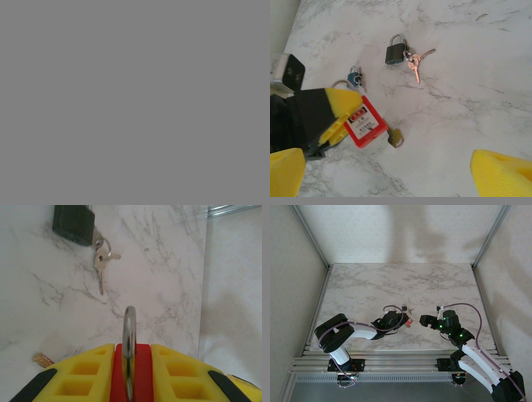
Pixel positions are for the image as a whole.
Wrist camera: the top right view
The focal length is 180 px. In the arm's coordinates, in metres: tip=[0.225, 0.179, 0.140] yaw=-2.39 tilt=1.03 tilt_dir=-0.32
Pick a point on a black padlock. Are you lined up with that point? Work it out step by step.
Black padlock: at (395, 53)
Going straight down, the gripper lands at: (465, 163)
Offset right in the picture ≈ -0.073 m
Offset up in the picture ≈ 0.157 m
Picture right, in the arm's axes = (cos(yaw), sin(yaw)) = (cos(-2.39), sin(-2.39)) = (-0.731, -0.683)
Picture up, in the arm's axes = (-sin(yaw), cos(yaw)) = (0.683, -0.731)
Move = offset right * picture right + offset up * picture up = -0.073 * (-0.731, -0.683) + 0.157 * (0.683, -0.731) = (0.161, -0.065) m
New position = tip + move = (0.225, 0.179) + (0.161, -0.065) = (0.386, 0.114) m
Distance to move = sqrt(0.161^2 + (-0.065)^2) = 0.174 m
Lined up (within 0.02 m)? 0.174 >= 0.02, so no
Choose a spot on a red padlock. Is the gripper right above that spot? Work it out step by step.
Red padlock: at (363, 124)
Going straight down, the gripper lands at: (465, 163)
Offset right in the picture ≈ -0.078 m
Offset up in the picture ≈ 0.038 m
Picture right, in the arm's axes = (cos(yaw), sin(yaw)) = (cos(-2.39), sin(-2.39)) = (-0.731, -0.683)
Picture up, in the arm's axes = (-sin(yaw), cos(yaw)) = (0.683, -0.731)
Move = offset right * picture right + offset up * picture up = -0.078 * (-0.731, -0.683) + 0.038 * (0.683, -0.731) = (0.083, 0.025) m
New position = tip + move = (0.225, 0.179) + (0.083, 0.025) = (0.308, 0.204) m
Distance to move = sqrt(0.083^2 + 0.025^2) = 0.087 m
Lined up (within 0.02 m)? 0.087 >= 0.02, so no
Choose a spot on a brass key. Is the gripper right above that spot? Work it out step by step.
Brass key: at (395, 137)
Going straight down, the gripper lands at: (465, 163)
Offset right in the picture ≈ -0.086 m
Offset up in the picture ≈ 0.034 m
Picture right, in the arm's axes = (cos(yaw), sin(yaw)) = (cos(-2.39), sin(-2.39)) = (-0.731, -0.683)
Picture up, in the arm's axes = (-sin(yaw), cos(yaw)) = (0.683, -0.731)
Move = offset right * picture right + offset up * picture up = -0.086 * (-0.731, -0.683) + 0.034 * (0.683, -0.731) = (0.086, 0.034) m
New position = tip + move = (0.225, 0.179) + (0.086, 0.034) = (0.311, 0.213) m
Distance to move = sqrt(0.086^2 + 0.034^2) = 0.092 m
Lined up (within 0.02 m)? 0.092 >= 0.02, so no
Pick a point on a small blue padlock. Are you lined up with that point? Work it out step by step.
Small blue padlock: at (353, 76)
Going straight down, the gripper lands at: (465, 163)
Offset right in the picture ≈ -0.171 m
Offset up in the picture ≈ 0.150 m
Picture right, in the arm's axes = (cos(yaw), sin(yaw)) = (cos(-2.39), sin(-2.39)) = (-0.731, -0.683)
Picture up, in the arm's axes = (-sin(yaw), cos(yaw)) = (0.683, -0.731)
Move = offset right * picture right + offset up * picture up = -0.171 * (-0.731, -0.683) + 0.150 * (0.683, -0.731) = (0.227, 0.007) m
New position = tip + move = (0.225, 0.179) + (0.227, 0.007) = (0.452, 0.186) m
Distance to move = sqrt(0.227^2 + 0.007^2) = 0.227 m
Lined up (within 0.02 m)? 0.227 >= 0.02, so no
